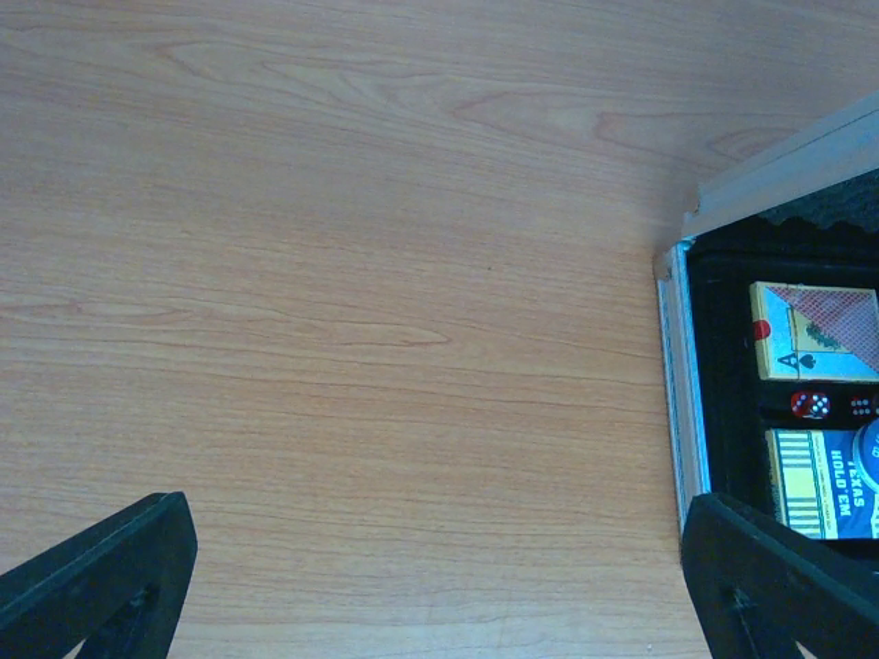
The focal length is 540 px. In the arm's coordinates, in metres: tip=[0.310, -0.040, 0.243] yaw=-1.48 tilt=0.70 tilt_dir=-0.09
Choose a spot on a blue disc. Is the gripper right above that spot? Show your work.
Blue disc: at (865, 452)
Going straight down, the gripper lands at: (381, 486)
Gap right in the picture: about 0.298 m
Gap up in the picture: about 0.020 m
Picture right, in the arm's axes = (cos(yaw), sin(yaw)) = (cos(-1.48), sin(-1.48)) = (0.091, -0.996)
Picture up, in the arm's axes = (-sin(yaw), cos(yaw)) = (0.996, 0.091)
Move = gap right * picture right + gap up * picture up = 0.298 * (0.091, -0.996) + 0.020 * (0.996, 0.091) = (0.047, -0.295) m
Goal = tip + move = (0.310, -0.040) + (0.047, -0.295) = (0.357, -0.335) m
Length of the move = sqrt(0.047^2 + (-0.295)^2) = 0.299 m
Lined up (within 0.02 m)? 0.299 >= 0.02, so no
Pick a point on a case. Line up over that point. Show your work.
Case: at (791, 184)
Going straight down, the gripper lands at: (381, 486)
Gap right in the picture: about 0.188 m
Gap up in the picture: about 0.143 m
Picture right, in the arm's axes = (cos(yaw), sin(yaw)) = (cos(-1.48), sin(-1.48)) = (0.091, -0.996)
Picture up, in the arm's axes = (-sin(yaw), cos(yaw)) = (0.996, 0.091)
Move = gap right * picture right + gap up * picture up = 0.188 * (0.091, -0.996) + 0.143 * (0.996, 0.091) = (0.160, -0.174) m
Goal = tip + move = (0.310, -0.040) + (0.160, -0.174) = (0.470, -0.214) m
Length of the move = sqrt(0.160^2 + (-0.174)^2) = 0.236 m
Lined up before moving (within 0.02 m)? 0.236 >= 0.02, so no
